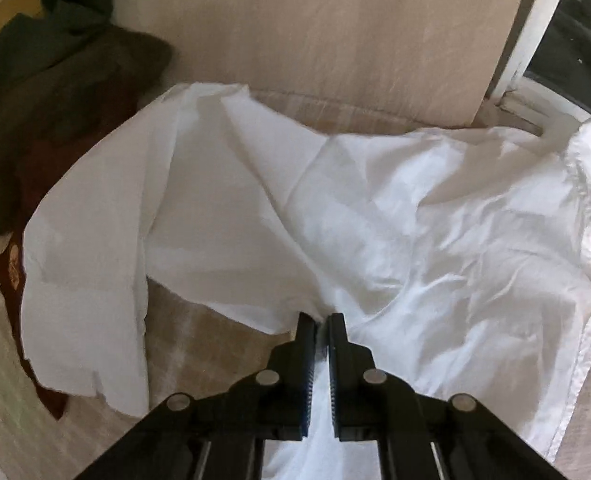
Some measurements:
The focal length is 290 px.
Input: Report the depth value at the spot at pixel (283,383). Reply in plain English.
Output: About 7.9 cm from the camera.
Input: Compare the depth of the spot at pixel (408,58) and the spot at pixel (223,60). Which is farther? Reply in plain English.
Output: The spot at pixel (223,60), it's more distant.
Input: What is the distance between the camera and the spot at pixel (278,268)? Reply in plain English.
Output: Roughly 16.6 cm from the viewpoint.
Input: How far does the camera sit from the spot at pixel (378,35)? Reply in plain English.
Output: It's roughly 19.1 cm from the lens.
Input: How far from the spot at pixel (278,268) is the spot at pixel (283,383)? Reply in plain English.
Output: About 9.1 cm, straight-line.
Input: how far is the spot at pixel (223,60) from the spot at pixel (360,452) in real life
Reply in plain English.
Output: Best guess: 35.5 cm.
